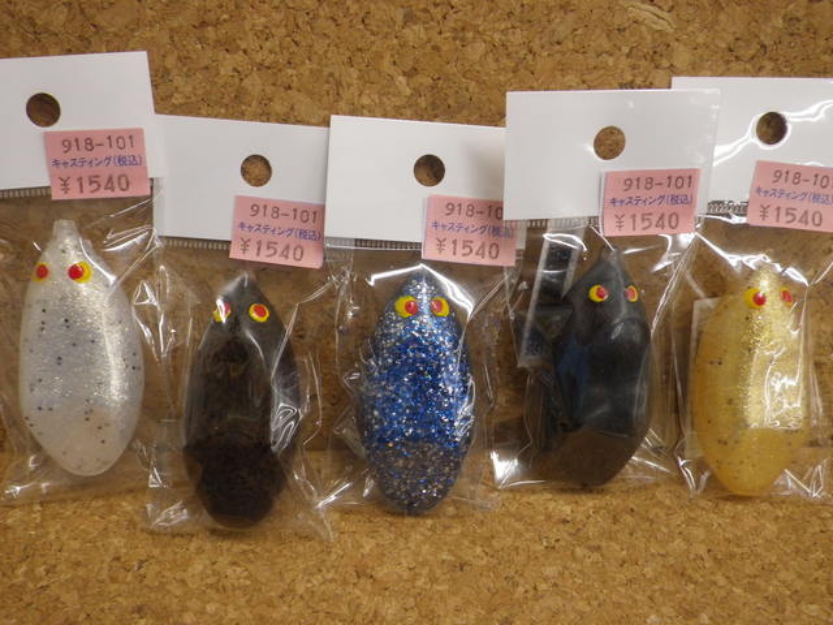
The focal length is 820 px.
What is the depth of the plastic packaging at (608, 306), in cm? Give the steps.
Endpoints: (608, 91), (591, 488)
True span ≈ 10.0 cm
Apparent span = sqrt((608 - 591)^2 + (488 - 91)^2) = 397 px
Distance = focal length * true span / apparent span = 820 * 10.0 / 397 = 20.7 cm
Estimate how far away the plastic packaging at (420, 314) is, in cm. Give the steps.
Endpoints: (420, 121), (420, 515)
True span ≈ 9.8 cm
Apparent span = 515 - 121 = 394 px
Distance = focal length * true span / apparent span = 820 * 9.8 / 394 = 20.4 cm
